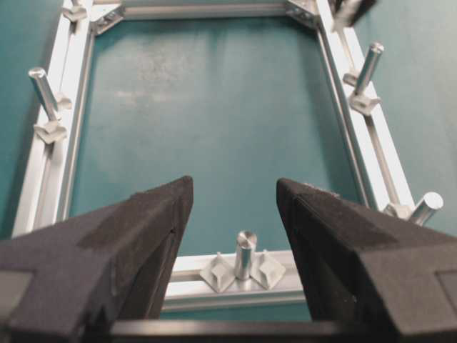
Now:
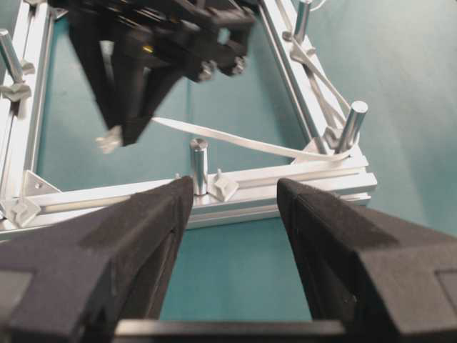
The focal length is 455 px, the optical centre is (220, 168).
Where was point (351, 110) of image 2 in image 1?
[423, 202]
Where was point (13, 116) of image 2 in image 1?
[47, 160]
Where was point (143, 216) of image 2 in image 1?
on the gripper
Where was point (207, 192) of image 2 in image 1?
[250, 276]
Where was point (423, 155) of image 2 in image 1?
out of view
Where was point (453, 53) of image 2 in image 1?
out of view
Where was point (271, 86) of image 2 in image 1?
[326, 134]
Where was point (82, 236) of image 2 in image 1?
on the gripper
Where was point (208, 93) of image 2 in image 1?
[256, 139]
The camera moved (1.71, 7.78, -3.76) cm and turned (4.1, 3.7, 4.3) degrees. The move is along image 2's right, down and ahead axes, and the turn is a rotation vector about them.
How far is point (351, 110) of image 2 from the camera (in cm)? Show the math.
Match in image 1: (423, 202)
Lens distortion: small
With the camera's turn undone = (423, 202) rotated by (-4.1, -3.7, -4.3) degrees = (393, 220)
Disparity in y = 220 − 110 = 110 px
Pixels from centre = 220 − 168 = 52 px
Depth = (focal length × move down − pixels from centre × move ahead) ÷ disparity = (455 × 7.78 − 52 × (-3.76)) ÷ 110 = (3539.9 − (-195.52)) ÷ 110 = 3735.42 ÷ 110 = 34.0 cm
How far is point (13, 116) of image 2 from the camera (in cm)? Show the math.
Match in image 1: (47, 160)
Lens distortion: small
With the camera's turn undone = (47, 160) rotated by (-4.1, -3.7, -4.3) degrees = (13, 207)
Disparity in y = 207 − 116 = 91 px
Pixels from centre = 207 − 168 = 39 px
Depth = (focal length × move down − pixels from centre × move ahead) ÷ disparity = (455 × 7.78 − 39 × (-3.76)) ÷ 91 = (3539.9 − (-146.64)) ÷ 91 = 3686.54 ÷ 91 = 40.5 cm
